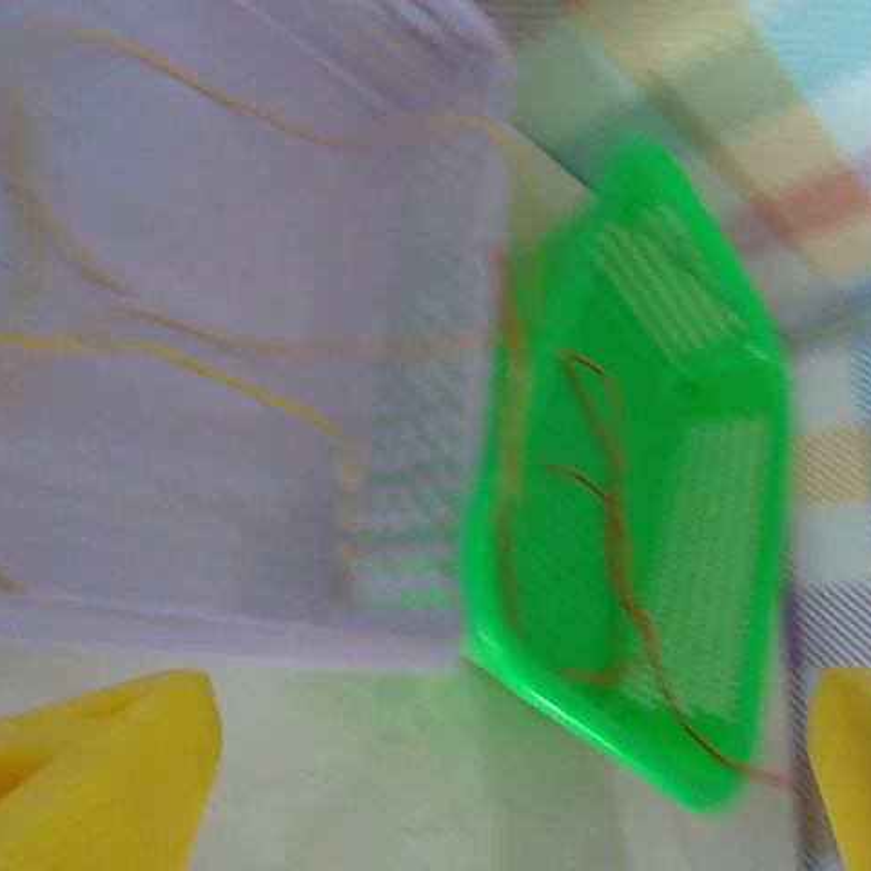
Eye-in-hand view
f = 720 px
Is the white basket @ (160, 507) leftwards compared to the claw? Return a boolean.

True

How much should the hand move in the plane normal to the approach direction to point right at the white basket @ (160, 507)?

139 mm to the left, then 78 mm down

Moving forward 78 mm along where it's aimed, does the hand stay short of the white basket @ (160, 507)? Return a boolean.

True

